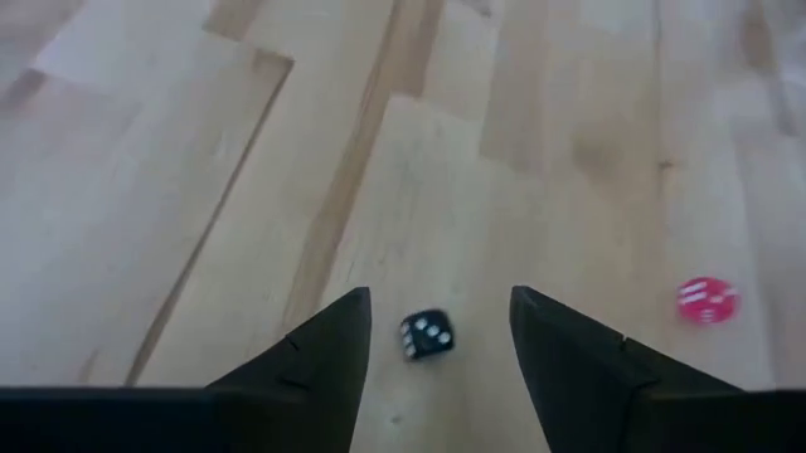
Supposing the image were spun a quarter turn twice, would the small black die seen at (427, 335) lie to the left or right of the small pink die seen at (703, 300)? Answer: Right
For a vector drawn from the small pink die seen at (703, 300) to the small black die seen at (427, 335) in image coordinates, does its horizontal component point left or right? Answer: Left
